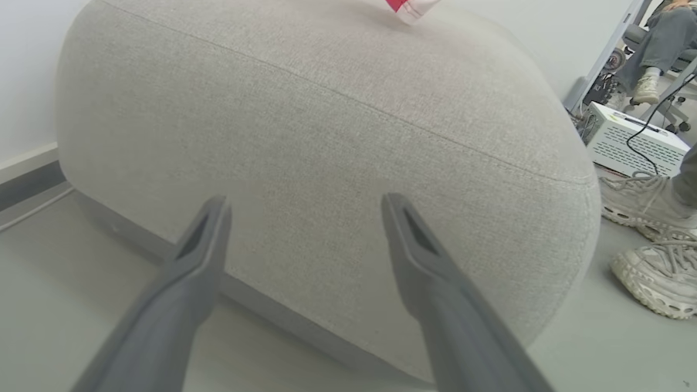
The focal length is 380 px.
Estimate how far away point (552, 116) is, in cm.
32.1
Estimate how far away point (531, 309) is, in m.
0.29
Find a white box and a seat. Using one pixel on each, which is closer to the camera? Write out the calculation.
White box: pixel (630, 139), depth ~ 112.6 cm
Seat: pixel (320, 130), depth ~ 30.6 cm
Comparison: 30.6 < 112.6
Closer to the camera: seat
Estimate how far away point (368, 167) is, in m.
0.30
